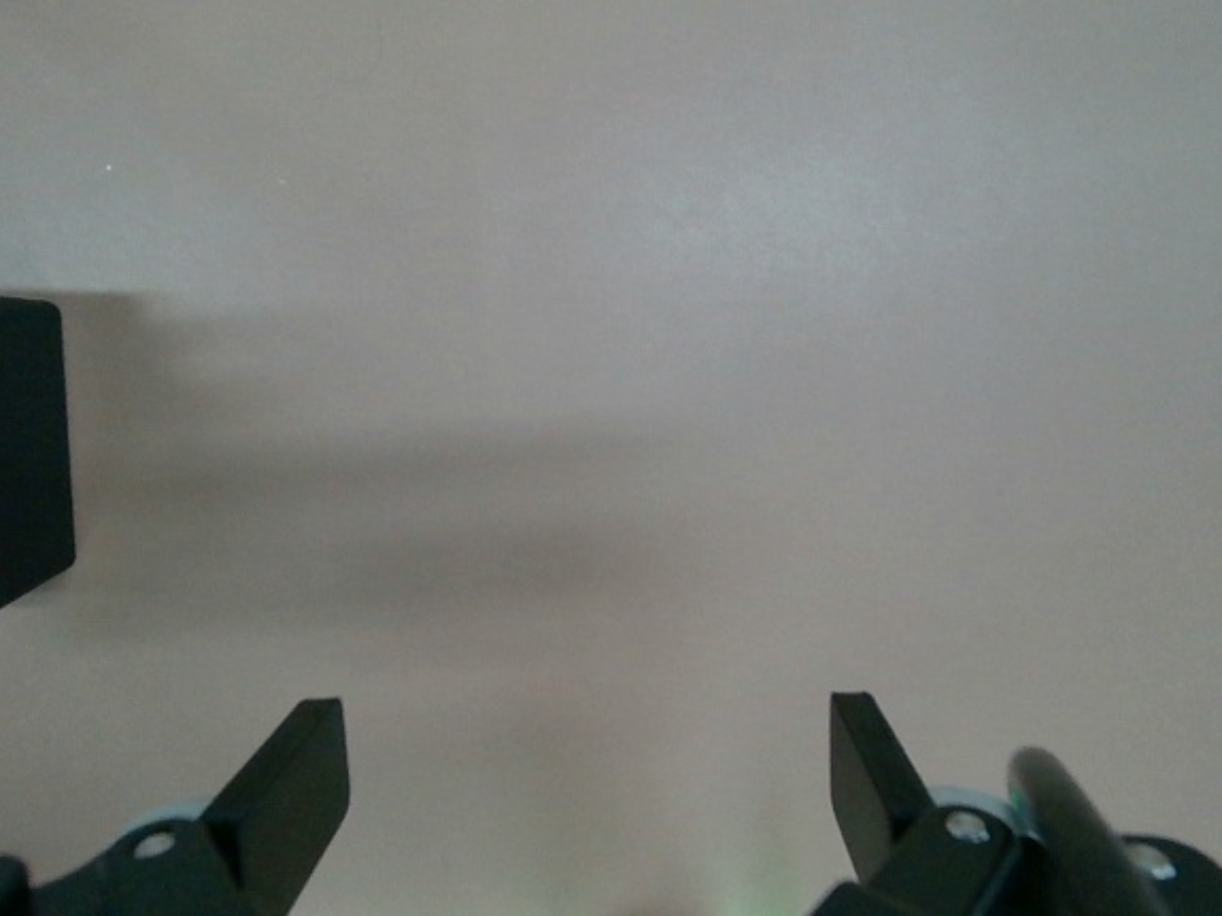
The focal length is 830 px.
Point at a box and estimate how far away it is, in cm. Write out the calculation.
Location: (11, 447)
Edges: (17, 298), (17, 598)
Size in pixels = 598 − 298 = 300 px
Physical size ≈ 22.0 cm
Distance from the camera = focal length × physical size ÷ size in pixels = 830 × 22.0 ÷ 300 = 60.9 cm
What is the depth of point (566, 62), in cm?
61.7
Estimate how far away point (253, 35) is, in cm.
62.0
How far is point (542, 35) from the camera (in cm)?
61.5
